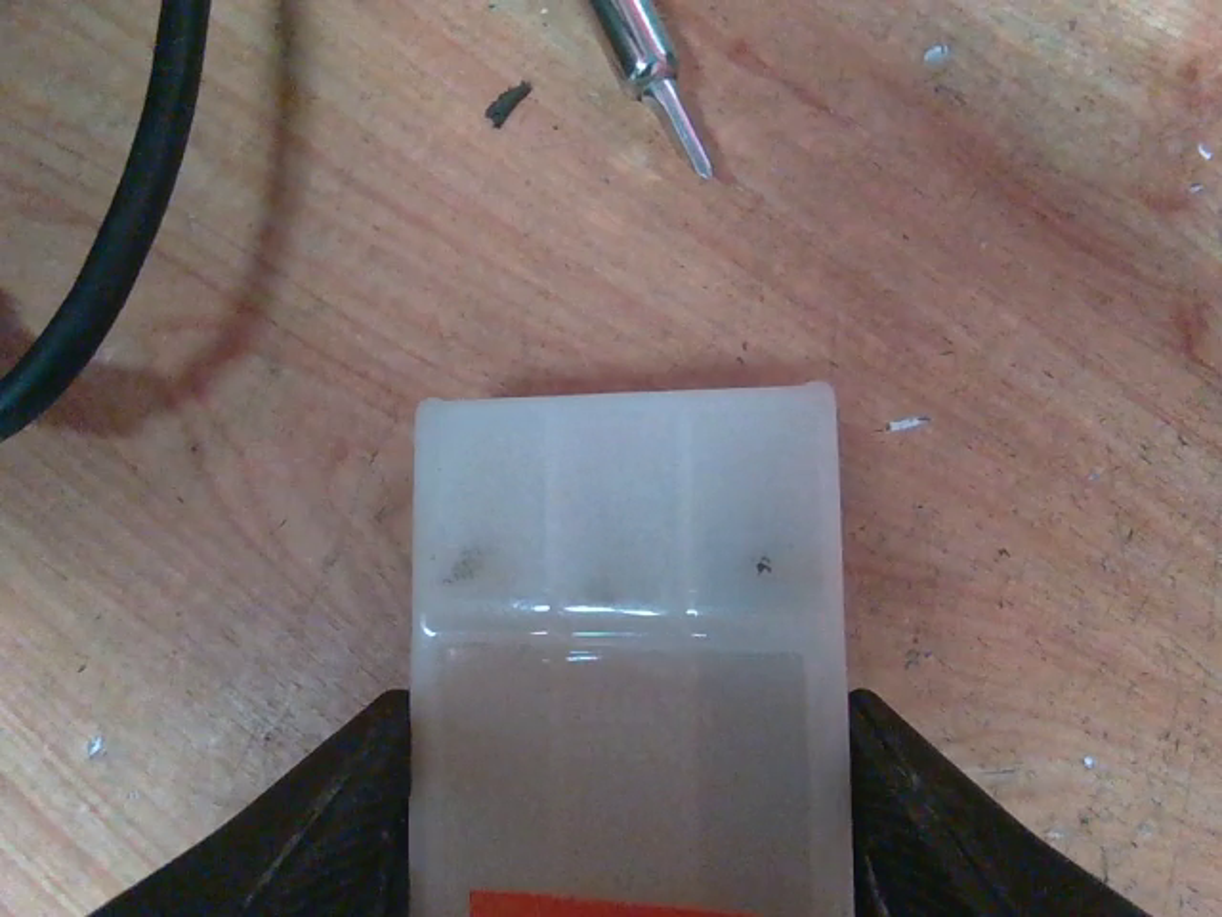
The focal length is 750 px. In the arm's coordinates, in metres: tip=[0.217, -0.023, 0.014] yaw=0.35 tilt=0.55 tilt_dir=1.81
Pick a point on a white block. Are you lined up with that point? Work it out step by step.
White block: pixel (627, 535)
Spot straight below the gripper: (629, 729)
Error right in the picture ≈ -0.001 m
Error up in the picture ≈ 0.024 m
Picture right, in the arm's axes = (cos(yaw), sin(yaw)) = (cos(0.35), sin(0.35)) = (0.939, 0.343)
Picture up, in the arm's axes = (-sin(yaw), cos(yaw)) = (-0.343, 0.939)
Move = error right * picture right + error up * picture up = -0.001 * (0.939, 0.343) + 0.024 * (-0.343, 0.939) = (-0.009, 0.022) m
New position = tip + move = (0.217, -0.023) + (-0.009, 0.022) = (0.208, -0.001) m
Length of the move = sqrt((-0.009)^2 + 0.022^2) = 0.024 m
Lined up (within 0.02 m)? 0.024 >= 0.02, so no
